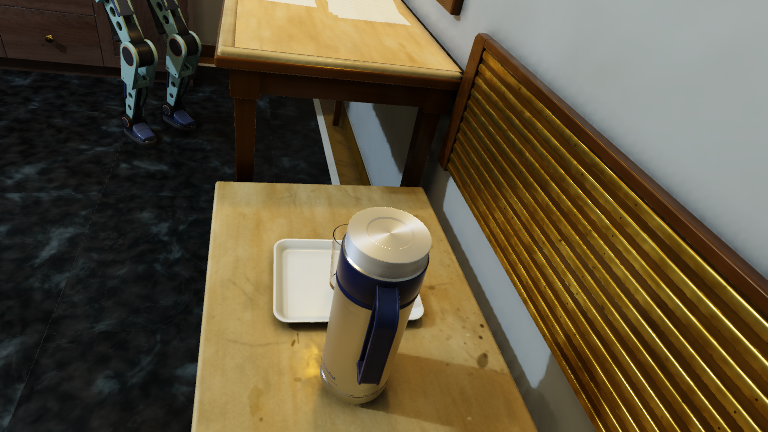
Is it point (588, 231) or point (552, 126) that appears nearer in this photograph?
point (588, 231)

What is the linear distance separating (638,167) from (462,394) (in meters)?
0.428

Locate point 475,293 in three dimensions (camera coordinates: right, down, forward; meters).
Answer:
(0.203, 0.172, 1.017)

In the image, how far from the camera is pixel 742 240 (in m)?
0.470

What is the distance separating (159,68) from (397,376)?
2.155 metres

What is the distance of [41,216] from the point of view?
1.487 m

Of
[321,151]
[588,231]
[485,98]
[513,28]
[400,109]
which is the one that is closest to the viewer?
[588,231]

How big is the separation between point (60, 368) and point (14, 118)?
1299 millimetres

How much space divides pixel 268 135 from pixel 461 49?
1278 mm

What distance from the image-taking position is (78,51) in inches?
84.79

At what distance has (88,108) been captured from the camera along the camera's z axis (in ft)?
6.682

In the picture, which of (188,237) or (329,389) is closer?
(329,389)

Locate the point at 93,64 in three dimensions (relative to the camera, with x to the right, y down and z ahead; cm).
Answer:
(-139.3, -72.7, 220.3)

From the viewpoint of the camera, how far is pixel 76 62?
2181 mm

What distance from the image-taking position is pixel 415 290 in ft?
1.833

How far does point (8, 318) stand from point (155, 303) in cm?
34.4

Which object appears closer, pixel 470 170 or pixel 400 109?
pixel 470 170

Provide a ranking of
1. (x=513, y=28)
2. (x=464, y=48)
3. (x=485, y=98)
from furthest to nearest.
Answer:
(x=464, y=48) → (x=485, y=98) → (x=513, y=28)

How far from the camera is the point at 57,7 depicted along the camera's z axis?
6.644 ft

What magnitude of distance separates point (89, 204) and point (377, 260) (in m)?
1.461

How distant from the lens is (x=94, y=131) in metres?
1.909

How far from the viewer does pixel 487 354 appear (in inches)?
31.79

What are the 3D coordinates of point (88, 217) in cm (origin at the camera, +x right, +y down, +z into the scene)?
(-98.0, 0.5, 152.3)
